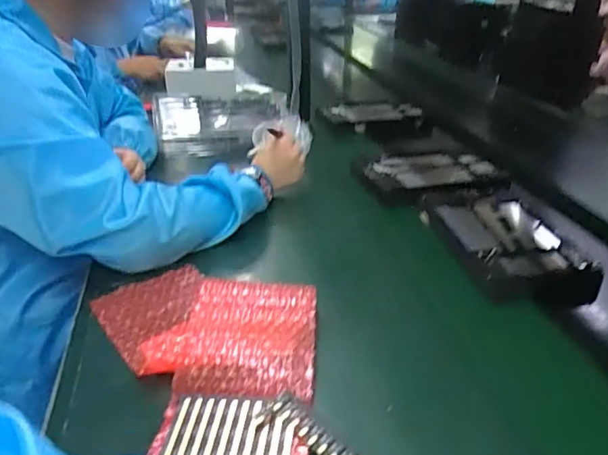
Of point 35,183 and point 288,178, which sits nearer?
point 35,183

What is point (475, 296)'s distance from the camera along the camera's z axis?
0.569 metres

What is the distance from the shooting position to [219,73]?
1197 mm

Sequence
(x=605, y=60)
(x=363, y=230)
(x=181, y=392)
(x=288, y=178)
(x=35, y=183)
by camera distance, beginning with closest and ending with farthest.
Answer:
(x=181, y=392)
(x=35, y=183)
(x=363, y=230)
(x=288, y=178)
(x=605, y=60)

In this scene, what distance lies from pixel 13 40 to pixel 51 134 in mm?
123

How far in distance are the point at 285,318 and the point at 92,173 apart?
0.275 metres

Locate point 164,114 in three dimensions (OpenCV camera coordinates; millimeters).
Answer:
(-278, -226, 1030)

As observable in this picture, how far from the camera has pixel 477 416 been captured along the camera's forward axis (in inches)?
17.83

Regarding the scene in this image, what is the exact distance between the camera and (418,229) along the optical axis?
71.5cm

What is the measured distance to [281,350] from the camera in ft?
1.542

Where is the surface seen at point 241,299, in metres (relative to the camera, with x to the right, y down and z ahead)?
(-0.063, 0.074, 0.521)

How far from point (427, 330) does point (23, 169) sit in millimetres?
476

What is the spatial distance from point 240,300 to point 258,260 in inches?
5.66

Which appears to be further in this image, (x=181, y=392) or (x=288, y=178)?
(x=288, y=178)

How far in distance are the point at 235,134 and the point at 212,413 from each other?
0.624 m

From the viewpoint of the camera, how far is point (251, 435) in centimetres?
39.7

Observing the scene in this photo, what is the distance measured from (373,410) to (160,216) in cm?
32.7

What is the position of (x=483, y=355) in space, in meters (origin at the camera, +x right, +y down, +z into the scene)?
(0.185, 0.132, 0.507)

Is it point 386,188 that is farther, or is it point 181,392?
point 386,188

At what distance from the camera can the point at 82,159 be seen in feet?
1.897

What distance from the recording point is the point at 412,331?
1.850ft

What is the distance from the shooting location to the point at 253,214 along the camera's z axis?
2.426ft

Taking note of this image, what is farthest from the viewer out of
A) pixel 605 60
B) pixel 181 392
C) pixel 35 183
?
pixel 605 60
